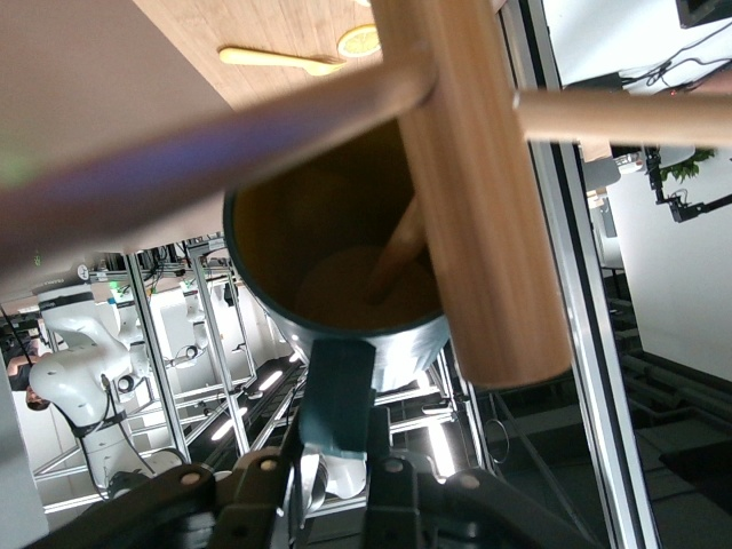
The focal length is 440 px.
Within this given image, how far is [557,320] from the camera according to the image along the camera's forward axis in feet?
0.285

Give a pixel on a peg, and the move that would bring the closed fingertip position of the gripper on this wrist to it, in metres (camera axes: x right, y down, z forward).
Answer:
(395,246), offset (0.018, -0.072, -0.029)

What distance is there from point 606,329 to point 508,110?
48.6cm

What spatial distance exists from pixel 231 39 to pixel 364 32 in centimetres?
14.0

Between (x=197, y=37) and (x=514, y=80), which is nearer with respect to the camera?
(x=197, y=37)

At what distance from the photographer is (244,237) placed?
0.129 meters

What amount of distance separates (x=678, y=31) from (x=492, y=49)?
94.3 centimetres

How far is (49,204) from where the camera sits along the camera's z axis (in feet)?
0.199

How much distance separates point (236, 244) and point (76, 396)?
111.0 centimetres

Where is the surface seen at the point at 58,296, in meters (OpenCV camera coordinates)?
(-0.721, 0.041, 1.020)

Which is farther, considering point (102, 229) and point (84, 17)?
point (84, 17)

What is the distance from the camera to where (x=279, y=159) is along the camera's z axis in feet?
0.216

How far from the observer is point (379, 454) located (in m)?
0.125

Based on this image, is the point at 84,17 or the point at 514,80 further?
the point at 514,80

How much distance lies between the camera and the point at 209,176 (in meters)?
0.063

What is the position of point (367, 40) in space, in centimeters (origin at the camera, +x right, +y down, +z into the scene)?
(-0.2, -26.7, 49.3)

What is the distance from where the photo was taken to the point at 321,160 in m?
0.154

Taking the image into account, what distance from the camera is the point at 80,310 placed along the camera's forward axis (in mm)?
1045
